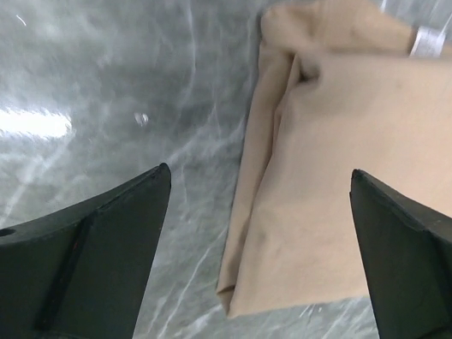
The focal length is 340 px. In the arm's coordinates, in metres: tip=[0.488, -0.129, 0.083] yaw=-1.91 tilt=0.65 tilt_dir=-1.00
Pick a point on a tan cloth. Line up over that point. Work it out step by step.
Tan cloth: at (419, 122)
Spot straight below the gripper: (216, 125)
Gap right in the image ≈ 0.146 m
Gap up in the image ≈ -0.010 m
Image right, in the arm's axes = (cos(yaw), sin(yaw)) = (cos(-1.91), sin(-1.91)) = (-0.333, -0.943)
Image up, in the arm's axes = (-sin(yaw), cos(yaw)) = (0.943, -0.333)
Move = gap right × image right + gap up × image up = 0.146 × (-0.333, -0.943) + (-0.010) × (0.943, -0.333) = (-0.058, -0.134) m
Goal = tip + move = (0.488, -0.129) + (-0.058, -0.134) = (0.430, -0.263) m
Distance to move = √((-0.058)² + (-0.134)²) = 0.146 m
Lined up already (within 0.02 m)? 0.146 ≥ 0.02, so no
